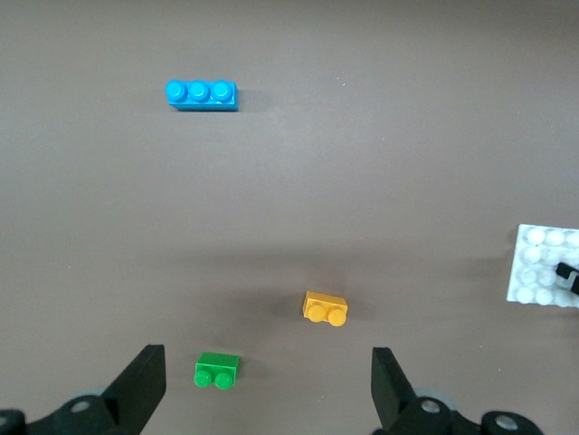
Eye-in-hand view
[request] I need to line up with the green two-stud brick at pixel x=216, y=371. How far sideways (centimeters)? Just the number. Count right as positive.
[reply] -10.5
[request] How far in the gripper's pointing direction does the blue three-stud brick at pixel x=201, y=94 lie beyond the fingertips (centimeters)? Just the number.
[reply] 33.1
[request] Which way should the end effector shift to line up with the blue three-stud brick at pixel x=201, y=94, left or right?
[reply] left
[request] How big is the gap between the gripper tips and the yellow block at pixel x=326, y=309 (centimeters)? Just the number.
[reply] 37.3
